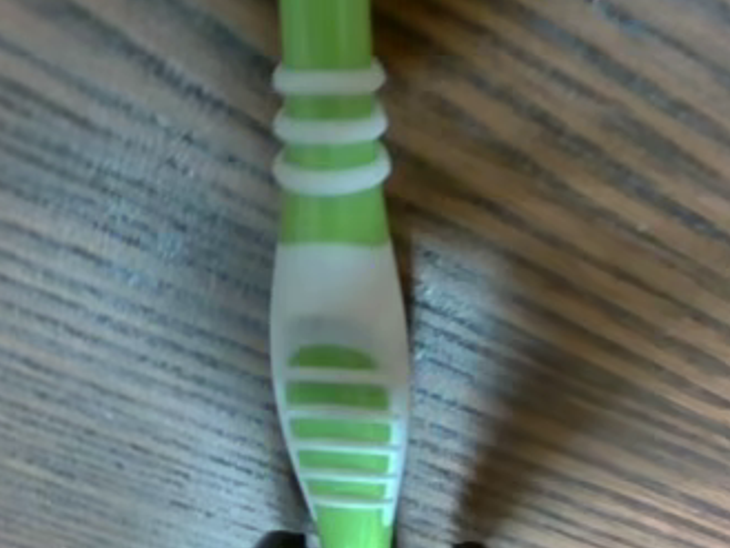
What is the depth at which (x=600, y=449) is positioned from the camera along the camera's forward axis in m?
0.08

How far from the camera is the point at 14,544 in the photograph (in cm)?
10.4

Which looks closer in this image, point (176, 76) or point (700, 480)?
point (176, 76)

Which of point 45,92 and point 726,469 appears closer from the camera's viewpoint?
point 45,92

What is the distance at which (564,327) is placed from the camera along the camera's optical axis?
0.244 feet

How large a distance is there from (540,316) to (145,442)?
51 millimetres

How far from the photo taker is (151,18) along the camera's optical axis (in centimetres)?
6.0

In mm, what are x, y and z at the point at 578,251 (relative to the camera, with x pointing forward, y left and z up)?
(69, -20, 2)

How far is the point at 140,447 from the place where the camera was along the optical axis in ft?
0.29

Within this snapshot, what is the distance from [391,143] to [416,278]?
15mm

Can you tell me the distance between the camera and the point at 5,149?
67 mm

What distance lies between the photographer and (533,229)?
0.224 ft

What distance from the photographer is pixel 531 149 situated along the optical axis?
0.06 m

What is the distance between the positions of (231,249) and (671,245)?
0.04m

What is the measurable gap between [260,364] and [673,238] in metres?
0.04

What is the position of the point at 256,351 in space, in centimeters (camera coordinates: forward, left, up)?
(7.9, 1.2, -0.9)

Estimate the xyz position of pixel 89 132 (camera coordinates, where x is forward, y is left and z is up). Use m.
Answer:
(0.066, 0.025, 0.013)

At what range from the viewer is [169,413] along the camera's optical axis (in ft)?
0.28

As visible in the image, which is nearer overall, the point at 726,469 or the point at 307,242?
the point at 307,242

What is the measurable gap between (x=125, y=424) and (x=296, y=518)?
0.085 ft

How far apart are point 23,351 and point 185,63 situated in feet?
0.13
